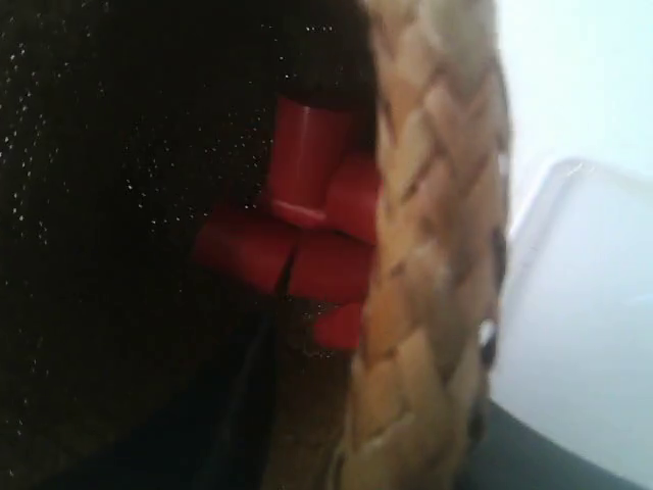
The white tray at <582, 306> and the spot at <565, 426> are nine centimetres apart.
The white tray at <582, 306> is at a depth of thirty-seven centimetres.
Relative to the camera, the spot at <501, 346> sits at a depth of thirty-six centimetres.
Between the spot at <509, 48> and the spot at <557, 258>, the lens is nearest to the spot at <557, 258>.
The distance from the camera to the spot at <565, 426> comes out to thirty-four centimetres.
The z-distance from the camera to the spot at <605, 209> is forty centimetres.
